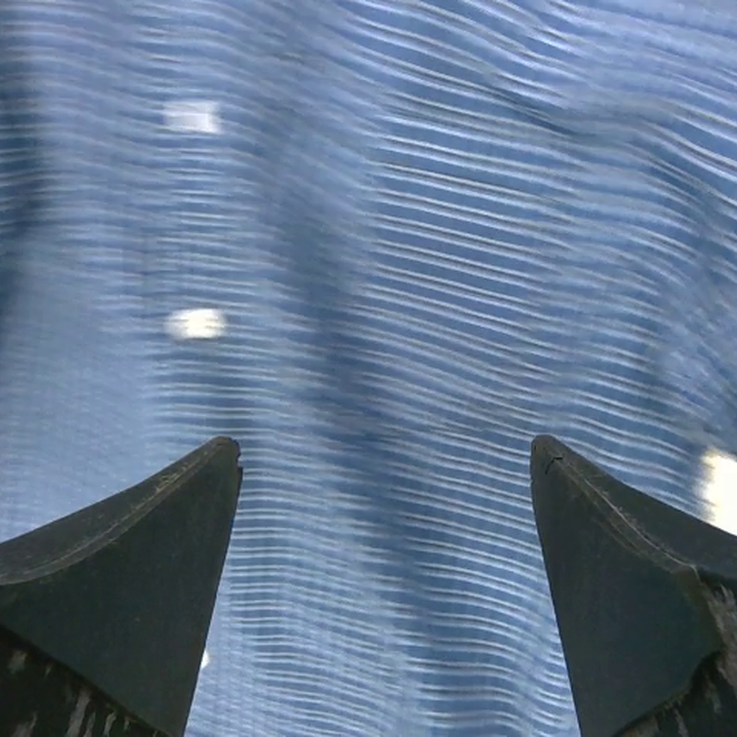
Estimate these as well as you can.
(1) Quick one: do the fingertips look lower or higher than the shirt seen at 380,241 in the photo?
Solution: Lower.
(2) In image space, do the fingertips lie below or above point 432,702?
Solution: Above.
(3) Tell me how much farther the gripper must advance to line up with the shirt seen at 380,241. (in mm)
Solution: Around 99 mm.
